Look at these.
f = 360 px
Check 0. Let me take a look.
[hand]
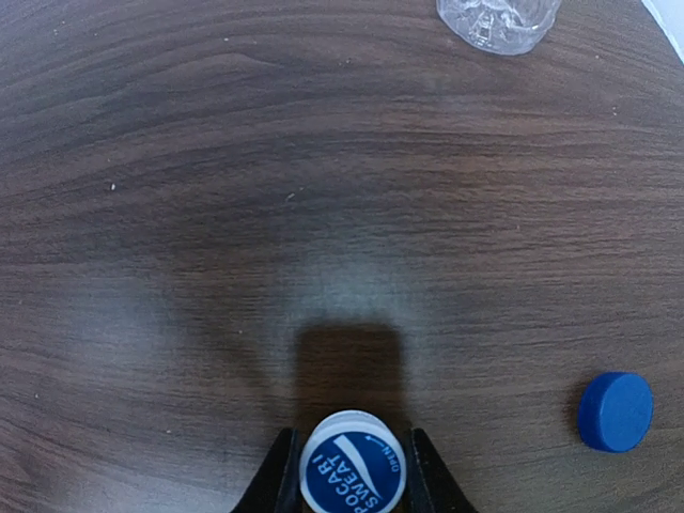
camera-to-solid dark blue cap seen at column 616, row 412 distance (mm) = 93
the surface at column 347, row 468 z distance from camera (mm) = 76
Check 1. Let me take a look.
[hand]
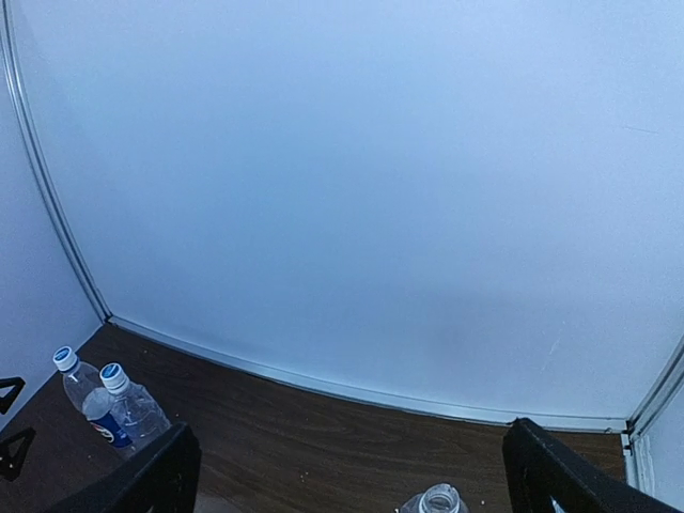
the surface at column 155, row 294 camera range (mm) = 662
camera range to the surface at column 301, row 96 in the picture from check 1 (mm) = 361
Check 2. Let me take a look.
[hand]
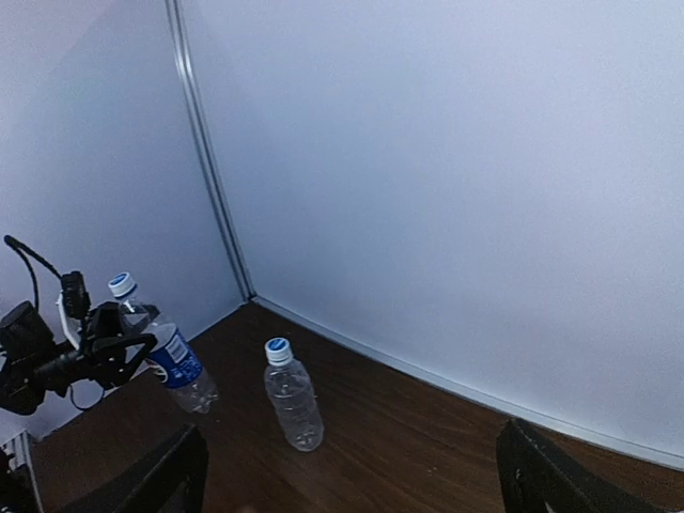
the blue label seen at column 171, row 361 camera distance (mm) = 413
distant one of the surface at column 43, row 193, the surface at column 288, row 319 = surface at column 288, row 319
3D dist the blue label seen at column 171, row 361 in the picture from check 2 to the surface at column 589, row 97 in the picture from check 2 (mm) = 575
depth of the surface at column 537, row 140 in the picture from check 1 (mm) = 303
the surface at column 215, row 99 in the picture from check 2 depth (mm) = 718
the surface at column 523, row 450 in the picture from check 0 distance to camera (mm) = 104
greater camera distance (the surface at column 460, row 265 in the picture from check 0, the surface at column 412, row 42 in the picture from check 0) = surface at column 412, row 42 in the picture from check 0
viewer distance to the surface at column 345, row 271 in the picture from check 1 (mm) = 464
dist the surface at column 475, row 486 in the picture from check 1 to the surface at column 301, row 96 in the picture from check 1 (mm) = 530
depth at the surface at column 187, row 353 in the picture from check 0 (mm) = 114
